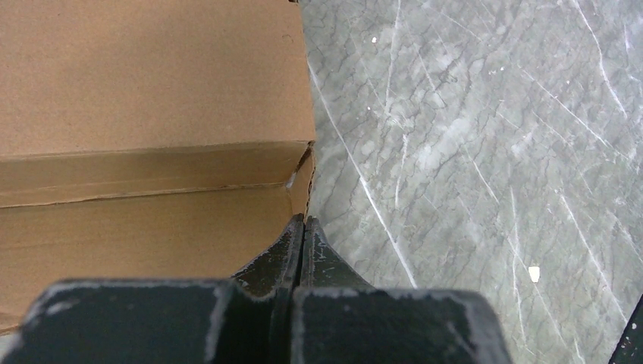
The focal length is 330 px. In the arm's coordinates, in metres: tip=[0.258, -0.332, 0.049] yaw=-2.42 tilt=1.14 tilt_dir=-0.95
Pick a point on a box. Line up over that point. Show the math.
Box: at (157, 125)
Where the gripper would land: (296, 229)
Offset right in the image ≈ -0.064 m
Offset up in the image ≈ 0.033 m
Image right, in the arm's axes = (cos(yaw), sin(yaw)) = (cos(-2.42), sin(-2.42)) = (-0.751, -0.661)
Image up, in the arm's axes = (-sin(yaw), cos(yaw)) = (0.661, -0.751)
Move = offset right × image right + offset up × image up = -0.064 × (-0.751, -0.661) + 0.033 × (0.661, -0.751) = (0.070, 0.018) m
New position = tip + move = (0.258, -0.332) + (0.070, 0.018) = (0.328, -0.314) m
Distance to move = √(0.070² + 0.018²) = 0.072 m
Lined up already (within 0.02 m)? 0.072 ≥ 0.02, so no
